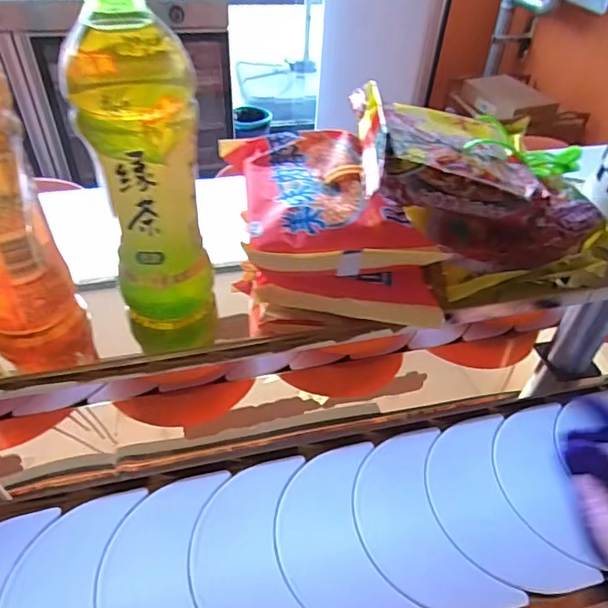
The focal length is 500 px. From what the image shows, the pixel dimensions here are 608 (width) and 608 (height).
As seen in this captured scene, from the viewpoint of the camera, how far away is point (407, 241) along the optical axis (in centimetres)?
32.7

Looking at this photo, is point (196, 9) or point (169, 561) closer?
point (169, 561)

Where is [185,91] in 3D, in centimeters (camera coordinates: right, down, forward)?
(-6.4, -11.4, 27.1)

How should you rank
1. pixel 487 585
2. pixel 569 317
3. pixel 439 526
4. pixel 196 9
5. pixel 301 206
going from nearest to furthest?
pixel 301 206 < pixel 487 585 < pixel 439 526 < pixel 569 317 < pixel 196 9

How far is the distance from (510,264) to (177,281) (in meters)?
0.24

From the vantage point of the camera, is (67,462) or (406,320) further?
(67,462)

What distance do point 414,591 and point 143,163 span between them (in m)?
0.40

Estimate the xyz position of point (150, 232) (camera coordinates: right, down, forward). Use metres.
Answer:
(-0.094, -0.044, 0.308)

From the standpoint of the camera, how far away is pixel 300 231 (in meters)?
0.32

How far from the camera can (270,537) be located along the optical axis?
454 mm

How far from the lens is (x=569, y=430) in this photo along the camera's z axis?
1.747 feet

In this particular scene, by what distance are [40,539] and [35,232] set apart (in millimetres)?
288

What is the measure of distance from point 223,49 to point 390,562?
2.05 meters

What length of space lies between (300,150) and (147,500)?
34.6 centimetres

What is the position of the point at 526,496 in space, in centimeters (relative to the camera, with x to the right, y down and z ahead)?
(21.7, 18.7, 49.1)

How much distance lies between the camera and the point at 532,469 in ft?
1.68

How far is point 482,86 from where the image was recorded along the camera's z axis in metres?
2.21

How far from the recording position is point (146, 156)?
0.882ft

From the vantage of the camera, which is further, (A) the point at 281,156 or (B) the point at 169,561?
(B) the point at 169,561

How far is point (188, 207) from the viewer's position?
0.32 m

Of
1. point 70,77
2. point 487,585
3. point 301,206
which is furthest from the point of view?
point 487,585

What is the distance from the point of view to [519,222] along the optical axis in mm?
353

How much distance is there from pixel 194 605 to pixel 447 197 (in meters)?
0.37
